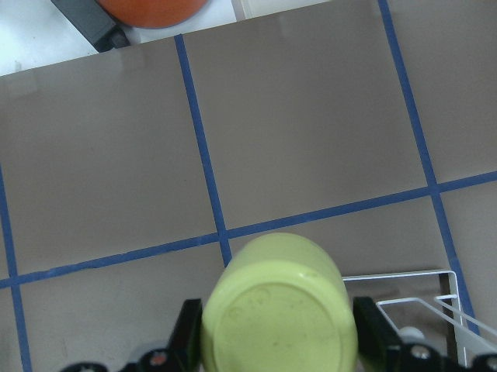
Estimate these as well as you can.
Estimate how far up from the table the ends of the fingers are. 0.233m.
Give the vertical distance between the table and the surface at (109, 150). 0.000m.
